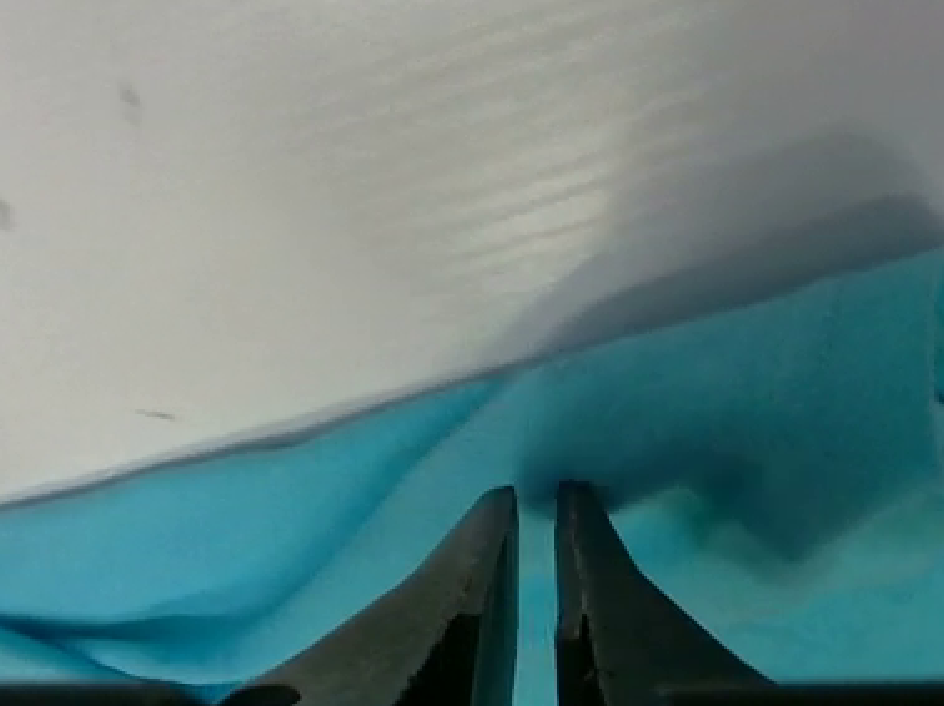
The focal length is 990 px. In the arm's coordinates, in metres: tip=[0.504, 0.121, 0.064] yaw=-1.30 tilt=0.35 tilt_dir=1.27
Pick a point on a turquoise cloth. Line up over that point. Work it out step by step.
Turquoise cloth: pixel (832, 462)
Spot straight below the gripper: (582, 410)
Offset right in the picture ≈ 0.041 m
Offset up in the picture ≈ -0.001 m
Picture right, in the arm's axes = (cos(yaw), sin(yaw)) = (cos(-1.30), sin(-1.30)) = (0.267, -0.964)
Picture up, in the arm's axes = (-sin(yaw), cos(yaw)) = (0.964, 0.267)
Move = offset right × picture right + offset up × picture up = 0.041 × (0.267, -0.964) + (-0.001) × (0.964, 0.267) = (0.010, -0.040) m
New position = tip + move = (0.504, 0.121) + (0.010, -0.040) = (0.514, 0.081) m
Length of the move = √(0.010² + (-0.040)²) = 0.041 m
Lined up already (within 0.02 m)? 0.041 ≥ 0.02, so no
